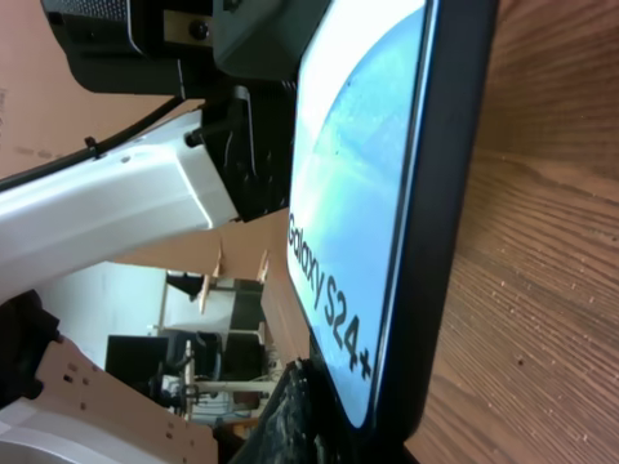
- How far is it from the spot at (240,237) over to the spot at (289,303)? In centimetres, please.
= 28.8
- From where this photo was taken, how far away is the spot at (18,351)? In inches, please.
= 11.7
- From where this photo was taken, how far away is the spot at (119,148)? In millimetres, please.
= 251
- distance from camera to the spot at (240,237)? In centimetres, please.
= 98.3
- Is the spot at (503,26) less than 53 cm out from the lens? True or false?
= true
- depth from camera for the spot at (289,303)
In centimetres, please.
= 74.9
